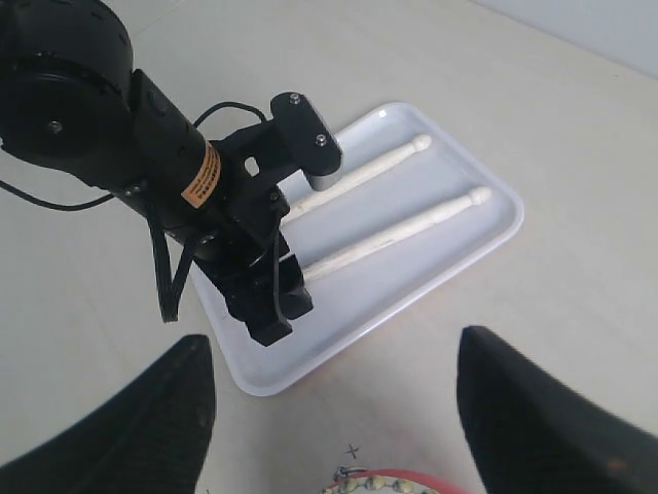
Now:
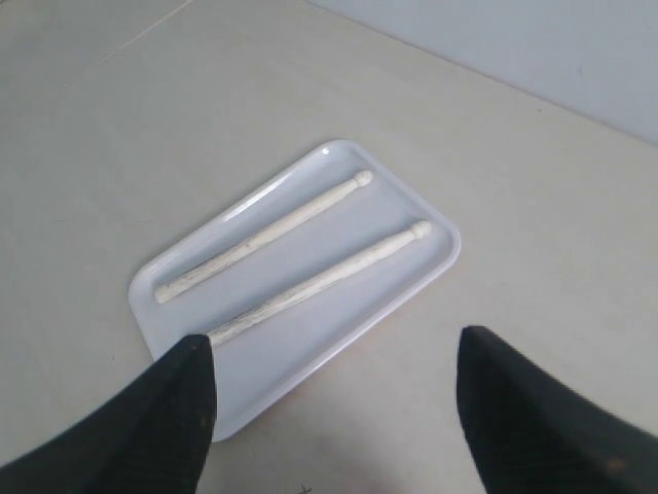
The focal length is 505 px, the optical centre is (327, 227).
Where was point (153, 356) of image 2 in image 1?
[205, 310]
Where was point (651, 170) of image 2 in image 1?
out of view
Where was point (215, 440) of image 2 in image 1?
[263, 394]
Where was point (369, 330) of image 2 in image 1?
[421, 297]
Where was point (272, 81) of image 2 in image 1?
[330, 41]
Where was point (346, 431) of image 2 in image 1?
[394, 395]
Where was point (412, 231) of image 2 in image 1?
[470, 196]
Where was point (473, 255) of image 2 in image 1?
[536, 225]
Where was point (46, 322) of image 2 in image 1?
[105, 272]
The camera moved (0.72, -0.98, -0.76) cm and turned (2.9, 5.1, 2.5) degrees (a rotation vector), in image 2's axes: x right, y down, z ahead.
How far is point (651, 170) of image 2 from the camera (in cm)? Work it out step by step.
Same point in image 1: out of view, so can't triangulate
Estimated depth ~ 40.5 cm
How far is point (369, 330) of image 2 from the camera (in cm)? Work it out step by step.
Same point in image 1: (421, 297)
Lens distortion: small
Without the rotation = (421, 297) rotated by (-2.9, -5.1, -2.5) degrees = (379, 319)
Disparity in y = 319 - 330 = -11 px
Pixels from centre = 319 - 227 = 92 px
Depth = (focal length * move down - pixels from centre * move ahead) / disparity = (505 * (-0.98) - 92 * (-0.76)) / (-11) = (-494.9 - (-69.92)) / (-11) = -424.98 / (-11) = 38.6 cm
